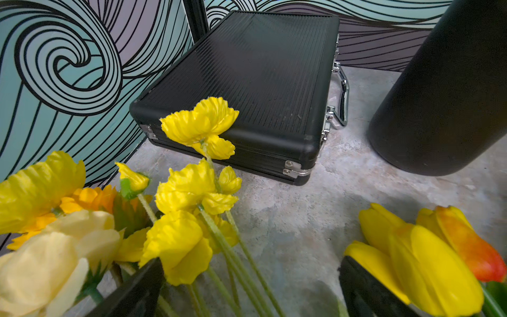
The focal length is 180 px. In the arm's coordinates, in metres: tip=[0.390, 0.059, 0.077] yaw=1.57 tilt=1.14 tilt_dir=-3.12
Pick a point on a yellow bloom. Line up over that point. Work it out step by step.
Yellow bloom: pixel (39, 184)
Going straight down, the gripper lands at: (256, 281)
Gap right in the picture ≈ -0.134 m
Gap up in the picture ≈ 0.041 m
Picture right, in the arm's axes = (cos(yaw), sin(yaw)) = (cos(1.57), sin(1.57)) = (0.001, 1.000)
Picture up, in the arm's axes = (-sin(yaw), cos(yaw)) = (-1.000, 0.001)
Move = gap right * picture right + gap up * picture up = -0.134 * (0.001, 1.000) + 0.041 * (-1.000, 0.001) = (-0.041, -0.134) m
Goal = tip + move = (0.390, 0.059) + (-0.041, -0.134) = (0.349, -0.075) m
Distance to move = sqrt((-0.041)^2 + (-0.134)^2) = 0.140 m
Lined up before the move (within 0.02 m)? 0.140 >= 0.02, so no
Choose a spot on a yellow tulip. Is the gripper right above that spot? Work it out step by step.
Yellow tulip: pixel (441, 285)
Going straight down, the gripper lands at: (256, 281)
Gap right in the picture ≈ 0.106 m
Gap up in the picture ≈ -0.009 m
Picture right, in the arm's axes = (cos(yaw), sin(yaw)) = (cos(1.57), sin(1.57)) = (0.001, 1.000)
Picture up, in the arm's axes = (-sin(yaw), cos(yaw)) = (-1.000, 0.001)
Move = gap right * picture right + gap up * picture up = 0.106 * (0.001, 1.000) + (-0.009) * (-1.000, 0.001) = (0.009, 0.106) m
Goal = tip + move = (0.390, 0.059) + (0.009, 0.106) = (0.399, 0.165) m
Distance to move = sqrt(0.009^2 + 0.106^2) = 0.106 m
Lined up (within 0.02 m)? 0.106 >= 0.02, so no
